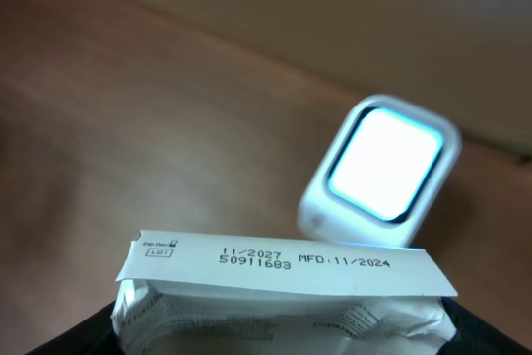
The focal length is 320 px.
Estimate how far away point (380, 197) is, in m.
0.25
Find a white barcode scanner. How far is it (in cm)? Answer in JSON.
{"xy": [386, 164], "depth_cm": 25.5}
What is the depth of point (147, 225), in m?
0.33
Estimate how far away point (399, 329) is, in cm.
7.6
